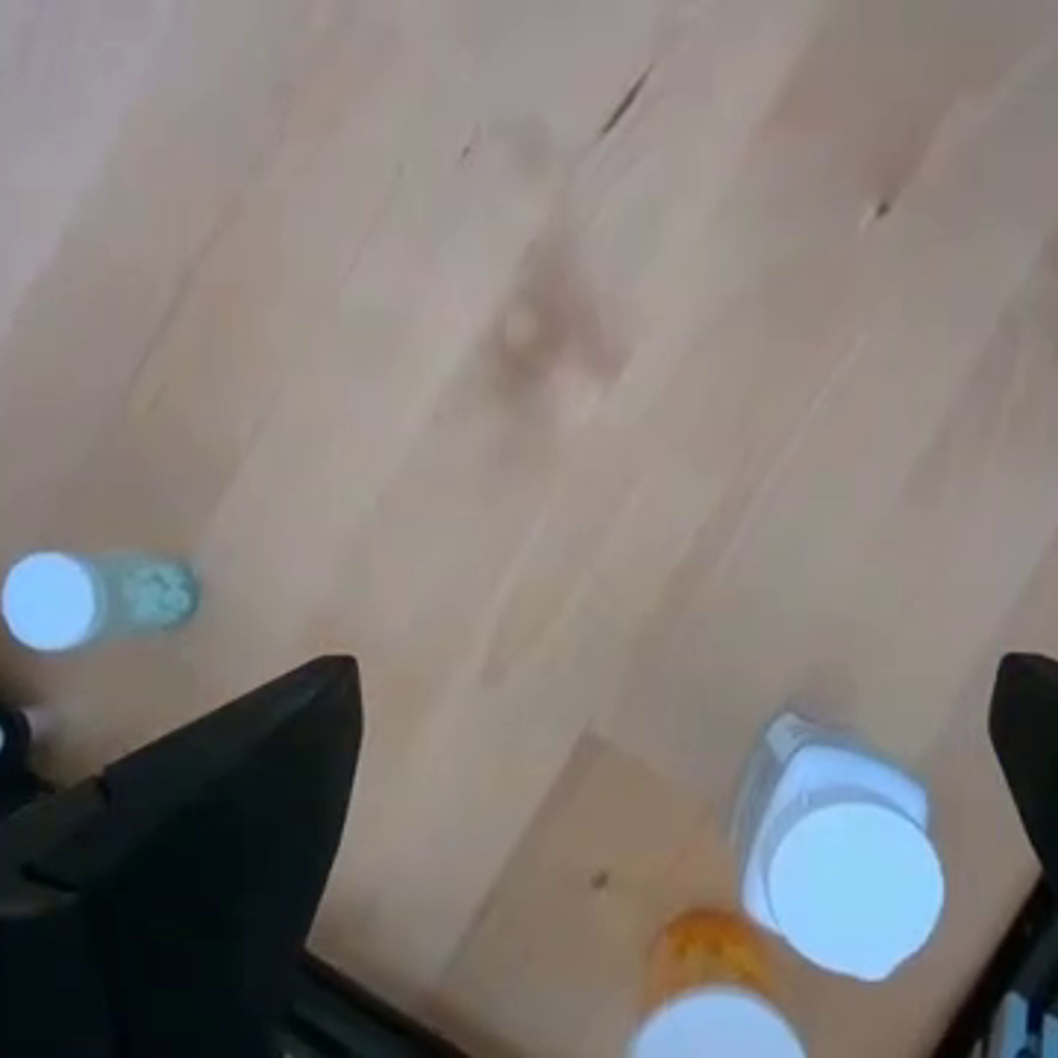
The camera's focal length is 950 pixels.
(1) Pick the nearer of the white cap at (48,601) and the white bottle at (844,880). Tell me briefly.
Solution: The nearer one is the white bottle.
